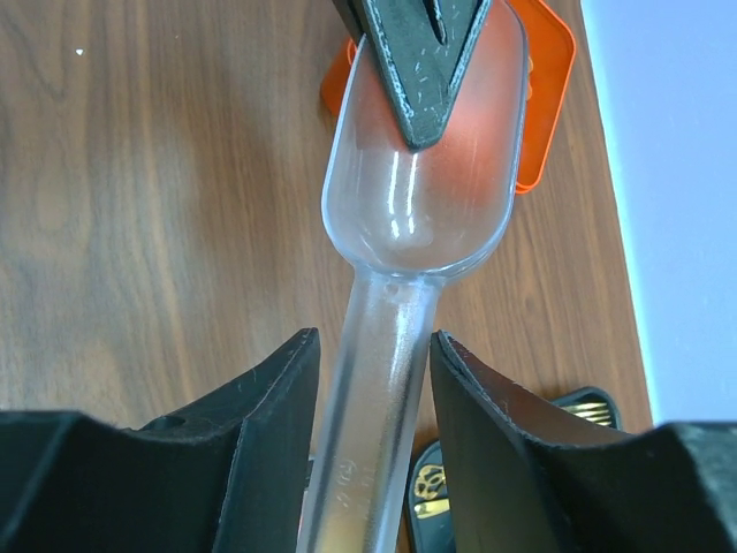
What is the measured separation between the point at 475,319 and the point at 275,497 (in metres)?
0.326

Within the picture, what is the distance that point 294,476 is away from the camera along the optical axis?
0.346 ft

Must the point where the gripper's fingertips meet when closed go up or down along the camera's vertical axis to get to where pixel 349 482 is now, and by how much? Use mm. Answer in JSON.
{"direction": "down", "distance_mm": 35}

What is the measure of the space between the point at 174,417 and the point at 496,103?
133mm

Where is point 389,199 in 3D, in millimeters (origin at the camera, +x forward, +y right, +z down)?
(132, 4, -24)

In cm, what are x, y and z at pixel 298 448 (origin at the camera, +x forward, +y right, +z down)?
(11.0, -1.9, 4.0)

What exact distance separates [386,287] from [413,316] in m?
0.011

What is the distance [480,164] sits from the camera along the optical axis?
143 millimetres

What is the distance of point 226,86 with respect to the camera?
31.9cm

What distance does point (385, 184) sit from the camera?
5.27 inches

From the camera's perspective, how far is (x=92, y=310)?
26.5 cm

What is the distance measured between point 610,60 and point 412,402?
55.7cm

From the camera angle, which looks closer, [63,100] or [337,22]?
[63,100]

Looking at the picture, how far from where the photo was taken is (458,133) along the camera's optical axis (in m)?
0.144

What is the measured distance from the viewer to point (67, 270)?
0.261 meters

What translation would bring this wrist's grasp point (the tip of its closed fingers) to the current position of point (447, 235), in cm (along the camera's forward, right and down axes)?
(-1.5, 2.2, -3.2)

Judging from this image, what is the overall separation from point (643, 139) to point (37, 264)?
563mm

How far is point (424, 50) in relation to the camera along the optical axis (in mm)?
146

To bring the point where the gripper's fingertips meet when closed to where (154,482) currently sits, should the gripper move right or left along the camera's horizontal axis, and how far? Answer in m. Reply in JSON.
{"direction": "left", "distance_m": 0.022}

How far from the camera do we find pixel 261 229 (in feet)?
1.044

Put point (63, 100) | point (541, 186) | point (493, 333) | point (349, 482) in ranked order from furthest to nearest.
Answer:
point (541, 186), point (493, 333), point (63, 100), point (349, 482)

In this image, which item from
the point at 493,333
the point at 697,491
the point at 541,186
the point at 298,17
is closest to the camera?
the point at 697,491

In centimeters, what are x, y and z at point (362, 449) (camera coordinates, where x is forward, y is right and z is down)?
(12.1, -0.4, 4.4)

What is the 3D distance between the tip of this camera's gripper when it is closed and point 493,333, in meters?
0.276

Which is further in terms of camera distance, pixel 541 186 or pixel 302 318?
pixel 541 186

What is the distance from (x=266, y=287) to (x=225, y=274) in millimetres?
29

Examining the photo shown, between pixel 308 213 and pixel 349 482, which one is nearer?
pixel 349 482
